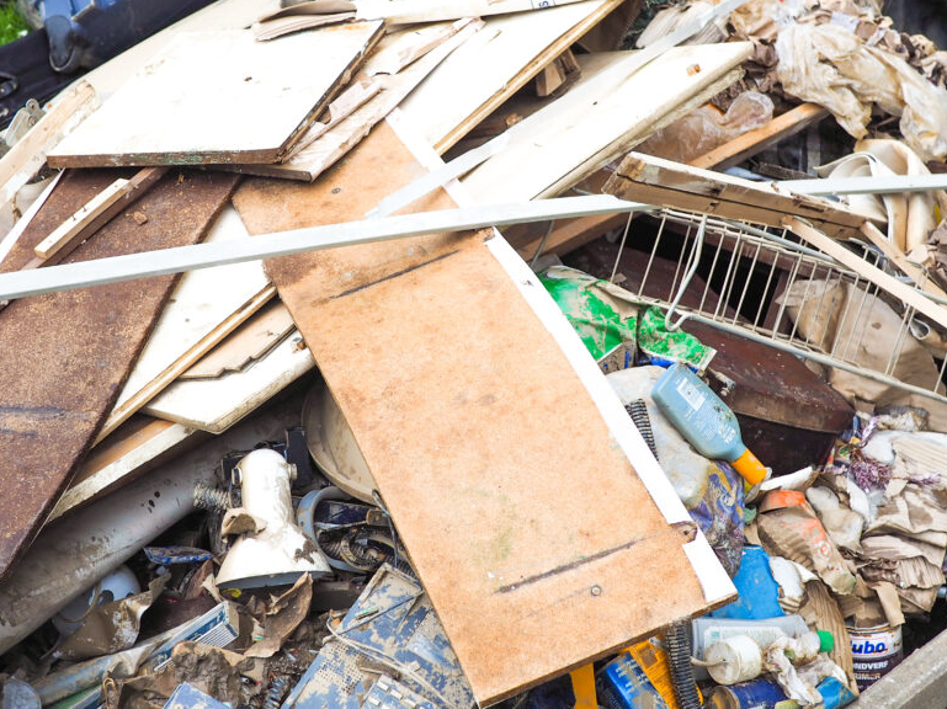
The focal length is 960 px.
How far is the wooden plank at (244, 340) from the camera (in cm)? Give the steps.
Edge pixels: (186, 380), (282, 303)
Physical size ≈ 33.9 cm
Apparent size = √((282 - 186)² + (380 - 303)²) = 123 px
Distance from the camera = focal length · physical size / apparent size = 960 · 33.9 / 123 = 264.6 cm
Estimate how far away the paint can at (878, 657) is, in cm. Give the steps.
Edge pixels: (864, 627), (864, 689)
Physical size ≈ 16.9 cm
Apparent size = 689 - 627 = 62 px
Distance from the camera = focal length · physical size / apparent size = 960 · 16.9 / 62 = 261.7 cm
